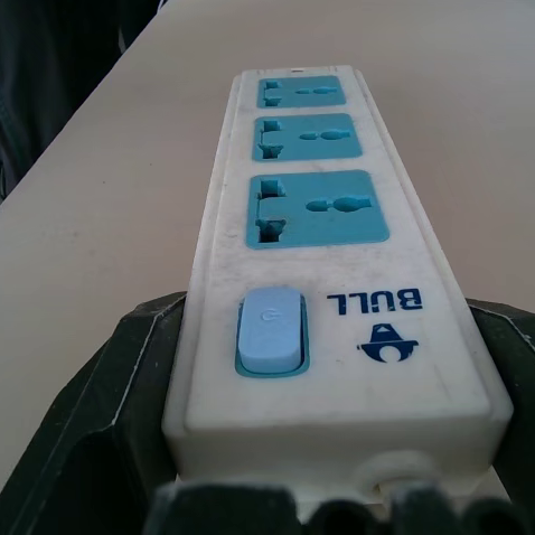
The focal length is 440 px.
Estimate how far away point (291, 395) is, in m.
0.070
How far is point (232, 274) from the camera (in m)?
0.092
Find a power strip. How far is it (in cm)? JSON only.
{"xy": [319, 222], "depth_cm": 10.4}
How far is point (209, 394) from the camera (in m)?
0.070
